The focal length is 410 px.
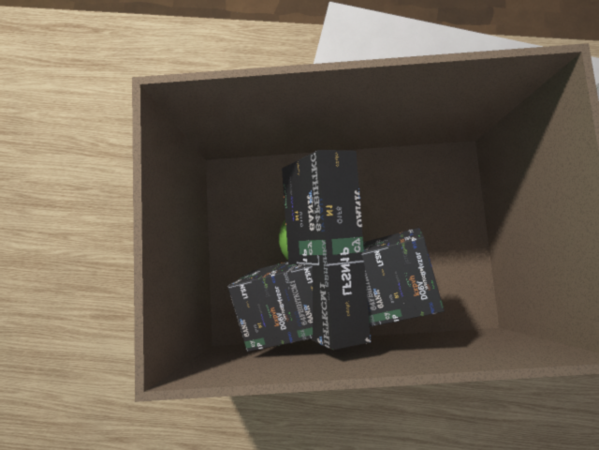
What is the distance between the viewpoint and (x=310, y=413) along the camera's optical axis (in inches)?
20.14

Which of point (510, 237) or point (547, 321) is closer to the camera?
point (547, 321)

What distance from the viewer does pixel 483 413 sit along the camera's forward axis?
1.661 feet

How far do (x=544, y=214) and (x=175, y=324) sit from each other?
14.79 inches

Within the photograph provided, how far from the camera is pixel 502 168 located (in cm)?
48.1

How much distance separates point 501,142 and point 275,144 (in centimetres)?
27.0

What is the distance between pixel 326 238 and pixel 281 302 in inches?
3.32

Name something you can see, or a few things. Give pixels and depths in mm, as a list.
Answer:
- box [328,243]: 361 mm

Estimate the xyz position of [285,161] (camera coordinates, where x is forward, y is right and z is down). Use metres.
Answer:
(0.553, -0.018, -0.086)

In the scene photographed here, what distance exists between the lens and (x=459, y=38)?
573 mm

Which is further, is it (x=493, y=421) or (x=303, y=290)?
(x=493, y=421)

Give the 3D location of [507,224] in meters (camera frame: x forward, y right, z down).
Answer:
(0.477, 0.244, -0.001)

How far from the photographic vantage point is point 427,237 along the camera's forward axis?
21.02 inches

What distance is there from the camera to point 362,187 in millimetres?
545

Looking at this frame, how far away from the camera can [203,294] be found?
1.631 feet

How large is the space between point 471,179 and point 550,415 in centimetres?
31.0

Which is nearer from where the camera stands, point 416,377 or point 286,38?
point 416,377

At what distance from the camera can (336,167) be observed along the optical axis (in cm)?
36.9
